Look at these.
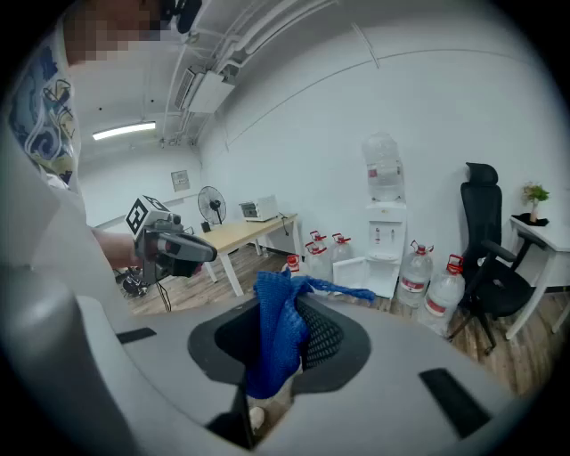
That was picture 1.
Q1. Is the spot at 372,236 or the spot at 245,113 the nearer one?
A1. The spot at 372,236

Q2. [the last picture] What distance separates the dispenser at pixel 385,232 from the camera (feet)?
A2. Approx. 3.0 feet

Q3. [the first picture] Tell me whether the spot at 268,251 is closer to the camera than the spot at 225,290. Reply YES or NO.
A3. NO

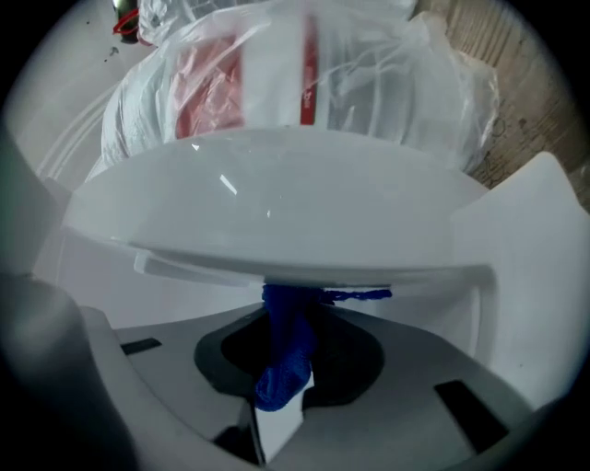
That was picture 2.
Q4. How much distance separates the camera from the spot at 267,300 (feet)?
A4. Approx. 0.3 feet

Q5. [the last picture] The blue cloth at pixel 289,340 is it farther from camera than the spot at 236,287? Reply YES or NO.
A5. NO

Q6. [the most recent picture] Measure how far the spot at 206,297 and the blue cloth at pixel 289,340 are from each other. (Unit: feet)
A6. Approx. 0.5 feet

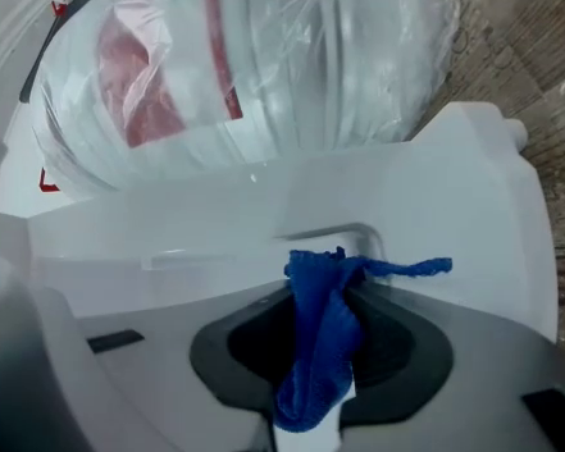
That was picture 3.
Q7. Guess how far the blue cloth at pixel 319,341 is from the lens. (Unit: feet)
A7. Approx. 0.3 feet

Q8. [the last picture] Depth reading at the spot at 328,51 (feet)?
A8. Approx. 0.3 feet

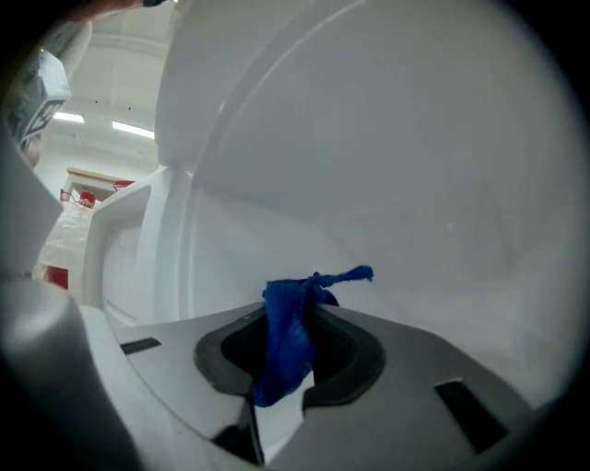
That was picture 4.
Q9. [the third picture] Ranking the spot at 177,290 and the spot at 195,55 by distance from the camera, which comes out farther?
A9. The spot at 177,290

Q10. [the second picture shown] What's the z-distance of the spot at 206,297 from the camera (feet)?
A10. Approx. 0.5 feet

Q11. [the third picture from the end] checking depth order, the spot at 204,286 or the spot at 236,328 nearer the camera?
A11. The spot at 236,328

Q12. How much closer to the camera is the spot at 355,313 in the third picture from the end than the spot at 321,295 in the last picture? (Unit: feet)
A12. 0.1 feet

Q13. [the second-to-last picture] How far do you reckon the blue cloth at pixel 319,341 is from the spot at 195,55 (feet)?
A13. Approx. 0.6 feet

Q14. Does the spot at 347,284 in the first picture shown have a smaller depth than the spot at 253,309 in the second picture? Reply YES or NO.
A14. NO

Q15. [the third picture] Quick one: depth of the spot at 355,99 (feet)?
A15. Approx. 0.3 feet

